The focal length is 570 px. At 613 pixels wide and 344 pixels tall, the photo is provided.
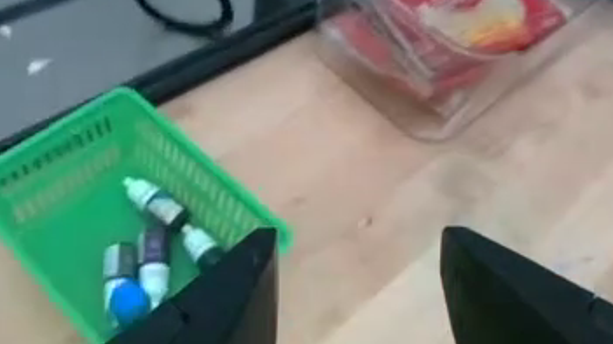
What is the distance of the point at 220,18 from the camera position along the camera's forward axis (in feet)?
4.994

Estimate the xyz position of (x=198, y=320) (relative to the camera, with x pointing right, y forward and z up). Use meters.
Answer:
(-0.013, 0.069, -0.018)

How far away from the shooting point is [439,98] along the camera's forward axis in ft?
1.431

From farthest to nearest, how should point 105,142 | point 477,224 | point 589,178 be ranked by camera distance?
point 589,178 → point 477,224 → point 105,142

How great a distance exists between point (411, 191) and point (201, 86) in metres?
0.175

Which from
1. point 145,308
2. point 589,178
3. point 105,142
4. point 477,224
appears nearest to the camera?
point 145,308

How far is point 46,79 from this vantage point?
1423 mm

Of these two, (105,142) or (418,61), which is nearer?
(105,142)

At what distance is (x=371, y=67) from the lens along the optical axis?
1.408 feet

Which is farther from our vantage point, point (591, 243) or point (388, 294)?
point (591, 243)

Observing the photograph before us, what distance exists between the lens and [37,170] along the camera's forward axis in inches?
12.77

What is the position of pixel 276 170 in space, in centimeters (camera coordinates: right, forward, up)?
(-2.1, 39.9, 0.2)

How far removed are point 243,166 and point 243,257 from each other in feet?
1.012

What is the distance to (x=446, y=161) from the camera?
424 mm

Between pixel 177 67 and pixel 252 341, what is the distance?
1.183 ft

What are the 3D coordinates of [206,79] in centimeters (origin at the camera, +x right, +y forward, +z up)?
(-7.6, 43.0, 7.1)

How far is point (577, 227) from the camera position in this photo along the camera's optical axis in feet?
1.335

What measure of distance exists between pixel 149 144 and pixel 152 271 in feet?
0.270

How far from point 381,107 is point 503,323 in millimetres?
371

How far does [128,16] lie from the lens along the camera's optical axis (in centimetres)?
158.4

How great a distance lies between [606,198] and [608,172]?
2.6 cm

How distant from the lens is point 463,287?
0.308 feet
